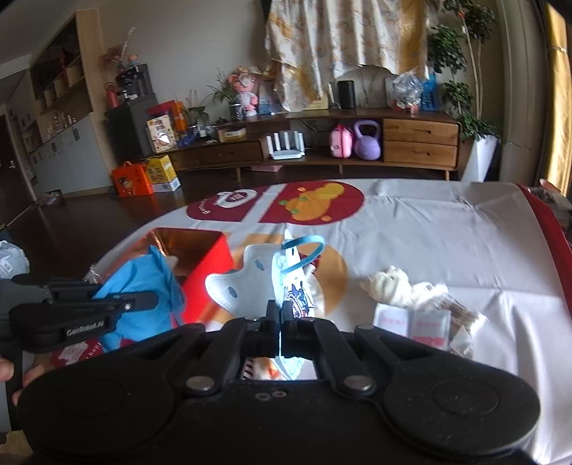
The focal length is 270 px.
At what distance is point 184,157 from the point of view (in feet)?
6.83

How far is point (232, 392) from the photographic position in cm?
5.2

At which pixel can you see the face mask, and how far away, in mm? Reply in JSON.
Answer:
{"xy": [257, 275], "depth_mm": 162}

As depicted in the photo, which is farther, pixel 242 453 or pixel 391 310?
pixel 391 310

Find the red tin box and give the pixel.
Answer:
(211, 271)

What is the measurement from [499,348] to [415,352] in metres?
0.31

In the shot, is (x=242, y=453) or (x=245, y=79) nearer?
(x=242, y=453)

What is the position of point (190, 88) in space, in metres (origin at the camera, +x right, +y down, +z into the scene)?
(-0.846, -1.301, 2.043)

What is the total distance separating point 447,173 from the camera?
152.5 cm

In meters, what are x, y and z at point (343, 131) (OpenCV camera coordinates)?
(0.382, -0.668, 1.656)

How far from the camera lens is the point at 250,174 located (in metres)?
2.15

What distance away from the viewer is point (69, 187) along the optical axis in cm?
288.7

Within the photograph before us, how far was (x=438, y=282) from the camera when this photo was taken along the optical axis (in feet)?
1.17

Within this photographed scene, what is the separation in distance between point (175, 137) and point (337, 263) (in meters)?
2.27

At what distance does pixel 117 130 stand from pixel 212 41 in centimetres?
124.0

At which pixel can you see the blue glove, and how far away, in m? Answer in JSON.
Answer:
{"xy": [142, 282], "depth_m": 0.225}

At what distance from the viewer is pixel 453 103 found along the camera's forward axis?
4.539 ft

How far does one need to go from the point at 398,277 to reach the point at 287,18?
1.92 meters

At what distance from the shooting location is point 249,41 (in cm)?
167.9
